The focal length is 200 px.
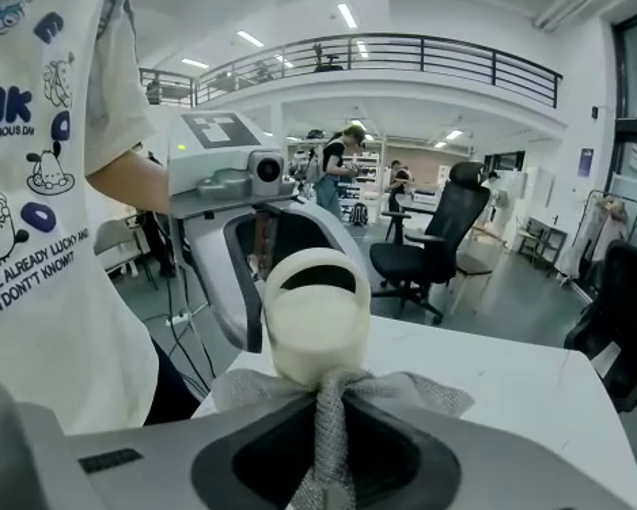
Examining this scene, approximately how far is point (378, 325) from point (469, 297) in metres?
2.001

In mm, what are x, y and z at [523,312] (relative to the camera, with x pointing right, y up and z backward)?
(2092, -487, -1463)

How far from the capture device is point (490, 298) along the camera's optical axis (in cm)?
170.2

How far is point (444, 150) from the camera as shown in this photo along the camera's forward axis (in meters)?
4.844

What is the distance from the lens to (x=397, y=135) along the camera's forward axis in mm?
4930

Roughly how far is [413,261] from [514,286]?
6.174 ft

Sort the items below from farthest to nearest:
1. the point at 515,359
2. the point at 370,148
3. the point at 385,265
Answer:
the point at 370,148
the point at 385,265
the point at 515,359

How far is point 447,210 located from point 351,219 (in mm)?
2618

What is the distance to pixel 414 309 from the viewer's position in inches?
63.61

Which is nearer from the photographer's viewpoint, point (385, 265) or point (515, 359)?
point (515, 359)

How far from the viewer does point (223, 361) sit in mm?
1134

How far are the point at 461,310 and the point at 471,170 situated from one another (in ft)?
3.958

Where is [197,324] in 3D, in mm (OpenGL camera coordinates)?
(-935, -496, -1393)

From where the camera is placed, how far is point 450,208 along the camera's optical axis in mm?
1240

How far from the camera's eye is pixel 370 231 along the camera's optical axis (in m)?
3.491

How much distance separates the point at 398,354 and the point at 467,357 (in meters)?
0.125

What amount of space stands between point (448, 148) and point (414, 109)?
2140mm

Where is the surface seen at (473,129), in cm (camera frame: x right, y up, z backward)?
(330.8, 293.6, -362.3)

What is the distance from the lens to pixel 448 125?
383.6cm

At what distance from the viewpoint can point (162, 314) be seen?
1470mm

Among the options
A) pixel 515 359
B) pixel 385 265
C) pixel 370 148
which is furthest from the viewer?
pixel 370 148
